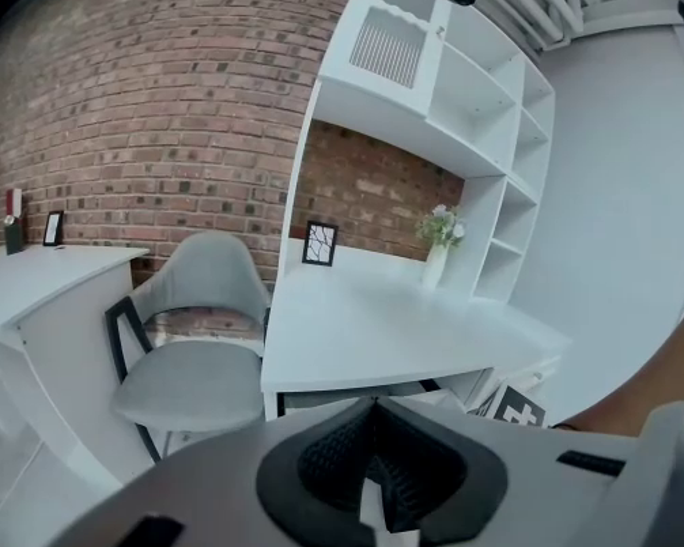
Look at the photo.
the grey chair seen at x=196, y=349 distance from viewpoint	61.7 centimeters
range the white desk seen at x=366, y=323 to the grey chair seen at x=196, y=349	62.8 centimeters
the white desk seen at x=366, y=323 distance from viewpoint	36.8 centimeters
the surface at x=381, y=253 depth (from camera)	82.5 centimeters
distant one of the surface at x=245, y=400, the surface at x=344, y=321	the surface at x=245, y=400
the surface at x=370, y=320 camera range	38.1 centimeters
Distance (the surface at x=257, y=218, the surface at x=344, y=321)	58.4 centimeters
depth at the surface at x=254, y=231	76.0 centimeters
